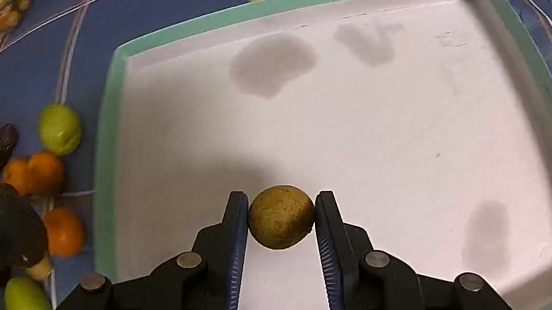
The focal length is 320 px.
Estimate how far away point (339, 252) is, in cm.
7.7
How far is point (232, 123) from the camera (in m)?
0.201
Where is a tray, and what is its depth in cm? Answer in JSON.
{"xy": [107, 126], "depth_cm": 19.2}
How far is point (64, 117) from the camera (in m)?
0.205
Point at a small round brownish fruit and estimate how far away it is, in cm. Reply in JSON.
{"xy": [281, 224], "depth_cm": 10.4}
